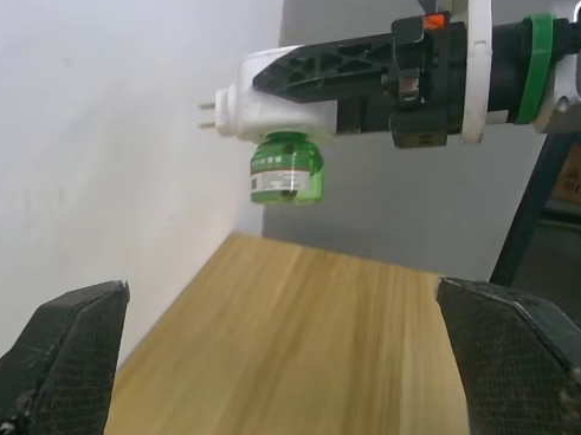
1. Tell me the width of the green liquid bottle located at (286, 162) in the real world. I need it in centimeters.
3.7 cm or so.
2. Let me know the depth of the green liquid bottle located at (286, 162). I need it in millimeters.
Roughly 233 mm from the viewpoint.
